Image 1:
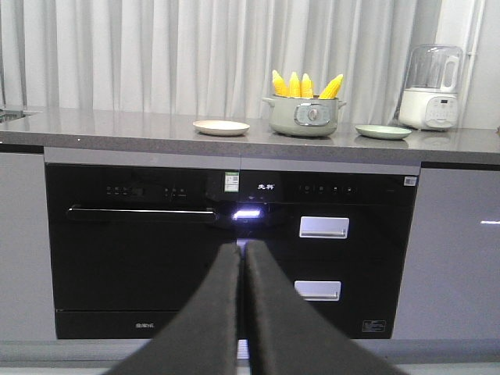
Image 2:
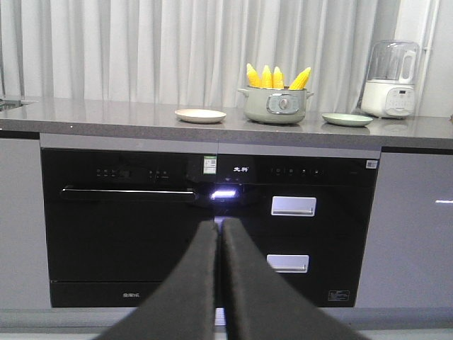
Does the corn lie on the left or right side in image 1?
right
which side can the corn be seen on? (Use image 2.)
right
